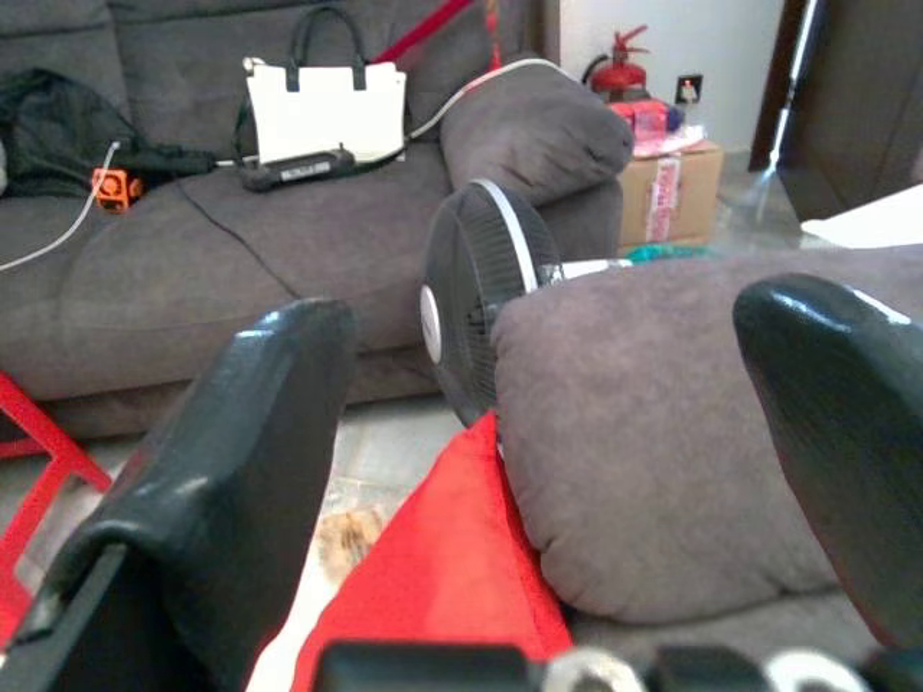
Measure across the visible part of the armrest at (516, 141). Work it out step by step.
True size ≈ 26.7 cm
Opposite edges: (449, 166), (607, 108)
Size in pixels = √((607 − 449)² + (166 − 108)²) = 168 px
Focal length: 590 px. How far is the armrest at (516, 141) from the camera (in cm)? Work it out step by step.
Distance = focal length × true size / size in pixels = 590 × 26.7 / 168 = 93.8 cm
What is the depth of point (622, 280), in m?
0.487
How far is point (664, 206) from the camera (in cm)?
115.7
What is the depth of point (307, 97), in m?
1.124
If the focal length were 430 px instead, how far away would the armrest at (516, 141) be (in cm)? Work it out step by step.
Distance = focal length × true size / size in pixels = 430 × 26.7 / 168 = 68.3 cm
